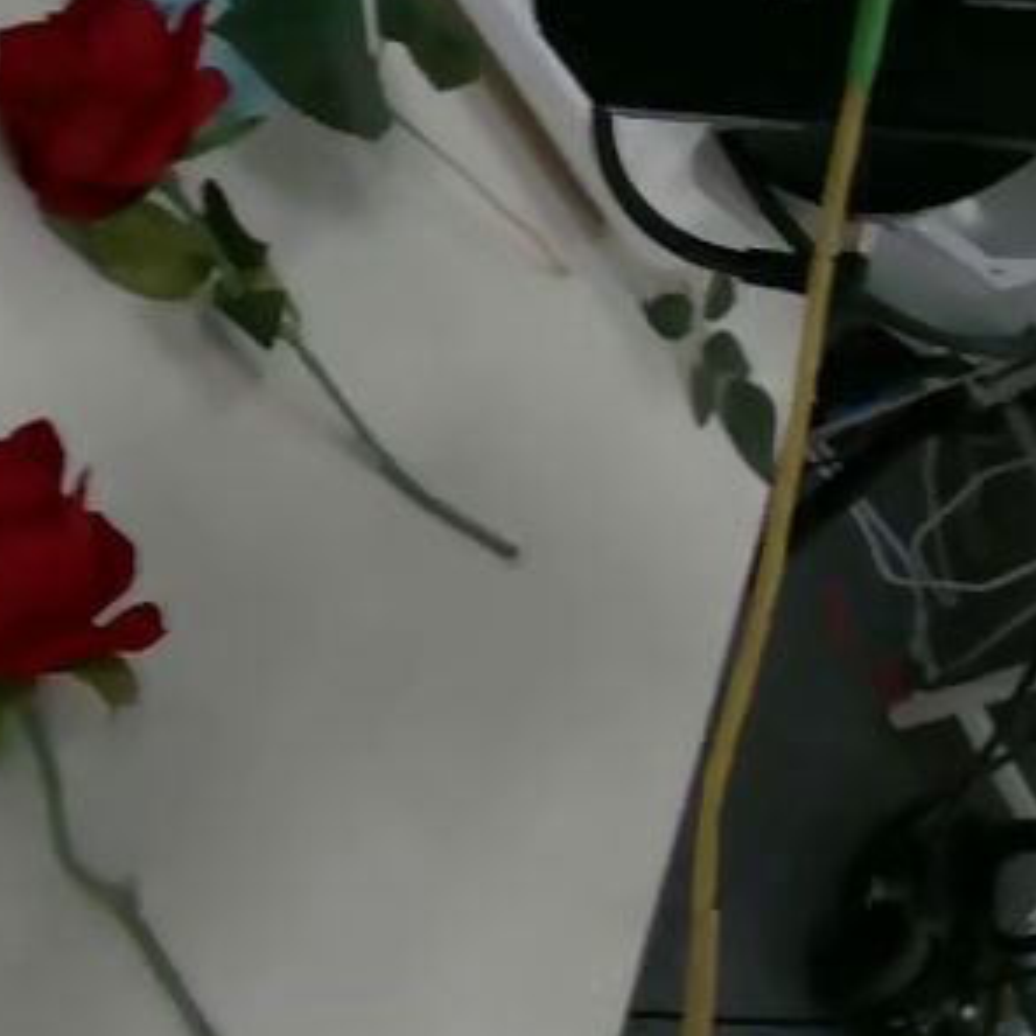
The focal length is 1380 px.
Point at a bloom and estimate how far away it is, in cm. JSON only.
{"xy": [96, 106], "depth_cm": 44.9}
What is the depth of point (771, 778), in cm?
245.4
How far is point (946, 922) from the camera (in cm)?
236.8
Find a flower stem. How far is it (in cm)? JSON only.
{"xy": [124, 904], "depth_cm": 40.7}
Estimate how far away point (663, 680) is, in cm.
70.3
